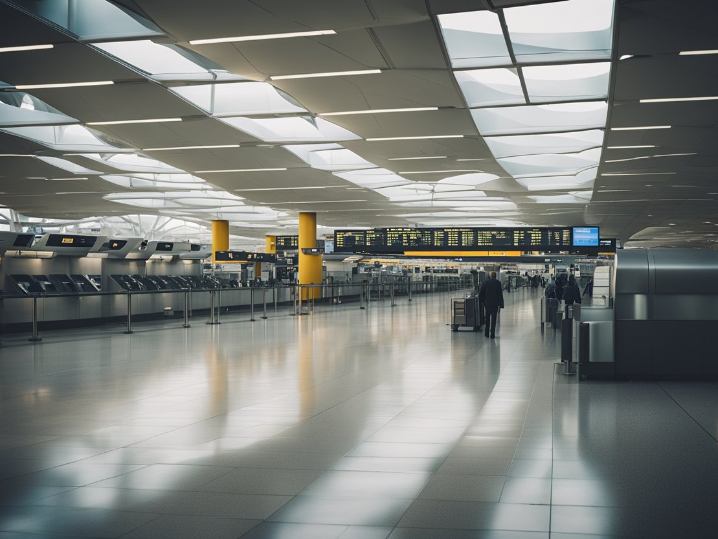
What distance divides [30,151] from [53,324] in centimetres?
480

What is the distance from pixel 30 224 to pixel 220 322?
53.8 meters

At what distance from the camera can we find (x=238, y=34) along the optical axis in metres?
9.70

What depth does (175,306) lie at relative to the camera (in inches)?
955

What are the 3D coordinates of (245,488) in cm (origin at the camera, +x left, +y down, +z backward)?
(73, 140, -442)

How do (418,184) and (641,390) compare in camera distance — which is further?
(418,184)

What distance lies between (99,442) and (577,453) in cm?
386

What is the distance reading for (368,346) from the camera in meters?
14.3

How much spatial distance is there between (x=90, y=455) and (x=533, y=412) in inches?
168

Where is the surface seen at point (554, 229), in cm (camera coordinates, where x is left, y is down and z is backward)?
(-975, -202, -3445)

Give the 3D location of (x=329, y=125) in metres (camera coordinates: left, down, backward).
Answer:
(0.74, -3.57, -17.11)

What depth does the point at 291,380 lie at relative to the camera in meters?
9.43

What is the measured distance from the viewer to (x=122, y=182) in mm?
26472

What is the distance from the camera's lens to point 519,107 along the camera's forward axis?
1572cm

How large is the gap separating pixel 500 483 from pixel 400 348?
31.0 ft

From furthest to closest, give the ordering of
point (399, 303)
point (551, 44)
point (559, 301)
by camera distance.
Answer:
point (399, 303)
point (559, 301)
point (551, 44)

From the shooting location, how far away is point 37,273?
20.2 meters

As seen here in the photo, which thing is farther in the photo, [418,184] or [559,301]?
[418,184]

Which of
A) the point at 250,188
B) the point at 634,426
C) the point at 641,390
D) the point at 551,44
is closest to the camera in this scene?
the point at 634,426

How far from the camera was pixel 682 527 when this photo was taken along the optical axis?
12.0 feet

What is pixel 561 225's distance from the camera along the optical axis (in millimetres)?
44519

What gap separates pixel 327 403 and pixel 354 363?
3.83m

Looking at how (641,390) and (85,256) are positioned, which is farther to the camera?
(85,256)
